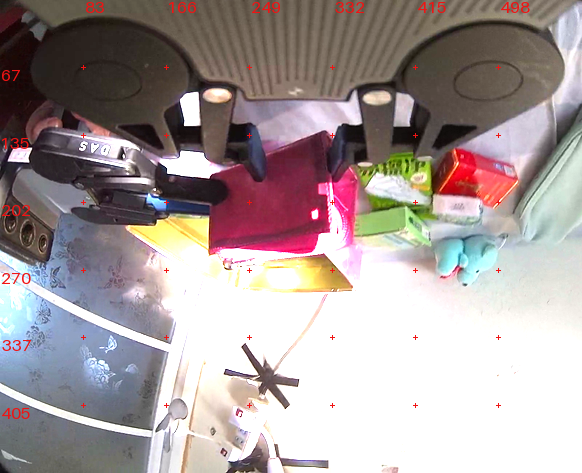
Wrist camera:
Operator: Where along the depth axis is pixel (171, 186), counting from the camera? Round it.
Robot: Somewhere near 17 cm.
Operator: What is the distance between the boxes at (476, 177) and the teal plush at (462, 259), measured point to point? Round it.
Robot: Close to 16 cm.
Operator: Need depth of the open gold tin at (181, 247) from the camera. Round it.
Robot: Roughly 51 cm.
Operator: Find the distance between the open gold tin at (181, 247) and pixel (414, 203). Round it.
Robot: 43 cm or so.
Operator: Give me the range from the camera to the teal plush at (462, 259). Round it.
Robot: I'd say 35 cm.
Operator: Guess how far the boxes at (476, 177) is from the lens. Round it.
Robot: About 23 cm.
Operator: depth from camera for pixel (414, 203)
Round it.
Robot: Its depth is about 29 cm.
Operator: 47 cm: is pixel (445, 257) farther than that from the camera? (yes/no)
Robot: no
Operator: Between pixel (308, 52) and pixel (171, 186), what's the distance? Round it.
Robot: Straight line: 15 cm.
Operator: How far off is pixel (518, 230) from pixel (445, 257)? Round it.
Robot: Roughly 14 cm in a straight line.
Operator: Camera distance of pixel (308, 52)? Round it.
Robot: Looks like 4 cm.
